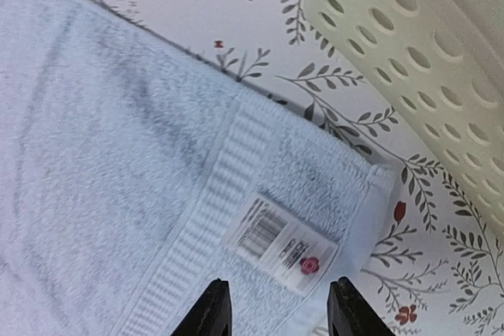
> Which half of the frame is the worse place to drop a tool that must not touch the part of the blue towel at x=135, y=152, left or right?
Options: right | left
left
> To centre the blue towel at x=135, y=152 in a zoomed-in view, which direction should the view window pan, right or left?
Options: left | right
left
